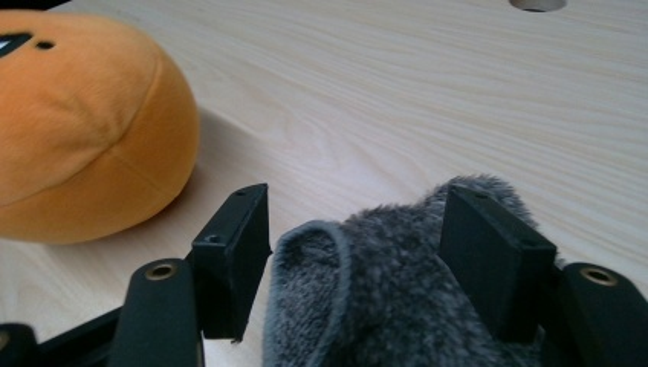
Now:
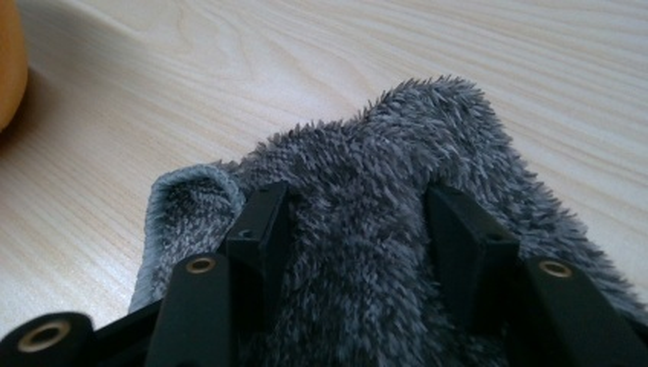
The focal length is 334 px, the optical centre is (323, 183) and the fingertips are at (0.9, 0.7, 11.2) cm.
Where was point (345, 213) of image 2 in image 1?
[411, 271]
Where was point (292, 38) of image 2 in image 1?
[368, 141]
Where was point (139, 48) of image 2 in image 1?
[258, 144]
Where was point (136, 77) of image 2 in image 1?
[257, 165]
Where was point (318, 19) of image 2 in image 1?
[388, 126]
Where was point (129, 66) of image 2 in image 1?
[251, 157]
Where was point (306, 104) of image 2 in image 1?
[379, 190]
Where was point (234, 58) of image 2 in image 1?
[325, 154]
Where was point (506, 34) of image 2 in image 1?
[538, 142]
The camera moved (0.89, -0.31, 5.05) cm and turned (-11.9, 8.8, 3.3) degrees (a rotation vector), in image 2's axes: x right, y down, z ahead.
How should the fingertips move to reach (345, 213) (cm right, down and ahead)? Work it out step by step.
Match in image 1: (411, 271)
Lens distortion: small
With the camera's turn undone = (411, 271) rotated by (11.9, -8.8, -3.3) degrees = (359, 195)
Parallax in y = 195 − 213 = -18 px
Pixels from centre = 195 − 183 = 12 px
Depth = (focal length × move down − pixels from centre × move ahead) / parallax = (334 × (-0.31) − 12 × 5.05) / (-18) = (-103.54 − 60.6) / (-18) = -164.14 / (-18) = 9.1 cm
Right of the camera = (x − centre x) × depth / focal length = (345 − 323) × 9.1 / 334 = 0.6 cm
Down from the camera = (y − centre y) × depth / focal length = (213 − 183) × 9.1 / 334 = 0.8 cm
Offset = (right, down, depth) − fingertips = (0.6, 0.8, 9.1) − (0.9, 0.7, 11.2) = (-0.3, 0.1, -2.1) cm
Would the fingertips close on that exact spot? yes
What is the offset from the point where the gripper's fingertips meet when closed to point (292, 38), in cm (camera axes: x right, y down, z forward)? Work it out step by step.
Match in image 1: (368, 141)
Lens distortion: small
With the camera's turn undone = (368, 141) rotated by (11.9, -8.8, -3.3) degrees = (313, 67)
Parallax in y = 67 − 38 = 29 px
Pixels from centre = 67 − 183 = -116 px
Depth = (focal length × move down − pixels from centre × move ahead) / parallax = (334 × (-0.31) − (-116) × 5.05) / 29 = (-103.54 − (-585.8)) / 29 = 482.26 / 29 = 16.6 cm
Right of the camera = (x − centre x) × depth / focal length = (292 − 323) × 16.6 / 334 = -1.5 cm
Down from the camera = (y − centre y) × depth / focal length = (38 − 183) × 16.6 / 334 = -7.2 cm
Offset = (right, down, depth) − fingertips = (-1.5, -7.2, 16.6) − (0.9, 0.7, 11.2) = (-2.4, -7.9, 5.4) cm
Would the fingertips close on that exact spot? no
